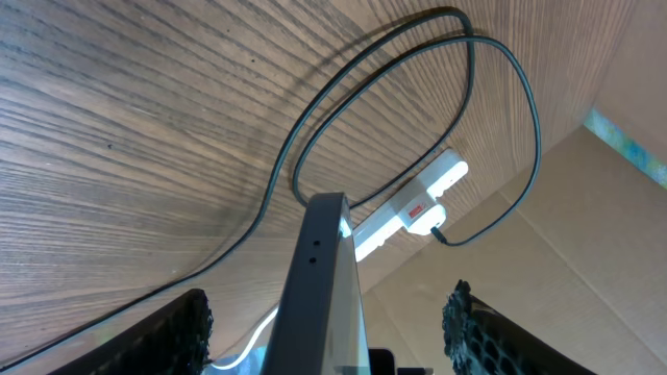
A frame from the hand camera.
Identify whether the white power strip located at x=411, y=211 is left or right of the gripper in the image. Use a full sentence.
In this image, the white power strip located at x=411, y=211 sits on the gripper's right.
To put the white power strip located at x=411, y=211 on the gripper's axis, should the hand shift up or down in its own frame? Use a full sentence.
To aim directly at the white power strip located at x=411, y=211, the end effector must shift, in its own frame, down.
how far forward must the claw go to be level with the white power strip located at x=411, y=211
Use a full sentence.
The gripper's remaining advance to be level with the white power strip located at x=411, y=211 is 28.6 cm.
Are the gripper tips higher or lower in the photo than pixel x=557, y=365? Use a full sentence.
In the photo, the gripper tips appear higher than pixel x=557, y=365.
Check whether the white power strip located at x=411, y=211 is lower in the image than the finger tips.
No.
